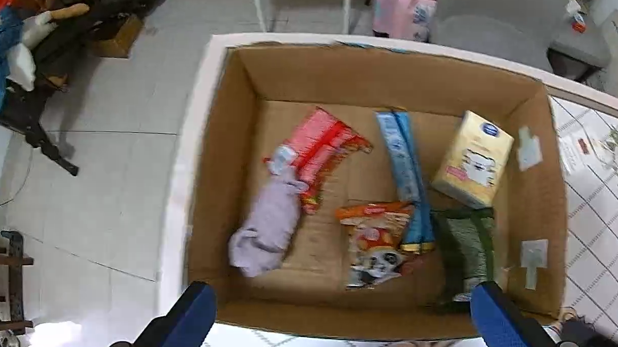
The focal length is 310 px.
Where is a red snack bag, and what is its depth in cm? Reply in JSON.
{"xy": [321, 140], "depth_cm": 33.0}
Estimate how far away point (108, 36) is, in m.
1.112
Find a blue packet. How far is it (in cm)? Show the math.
Pixel: (394, 124)
Endpoints: (393, 111), (419, 253)
Size in pixels = sqrt((419 - 393)^2 + (253 - 111)^2) = 144 px
Physical size ≈ 16.8 cm
Depth = focal length * physical size / size in pixels = 310 * 16.8 / 144 = 36.2 cm
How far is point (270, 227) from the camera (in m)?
0.298
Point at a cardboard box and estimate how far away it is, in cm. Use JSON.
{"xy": [270, 88], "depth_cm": 34.6}
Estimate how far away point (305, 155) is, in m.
0.327
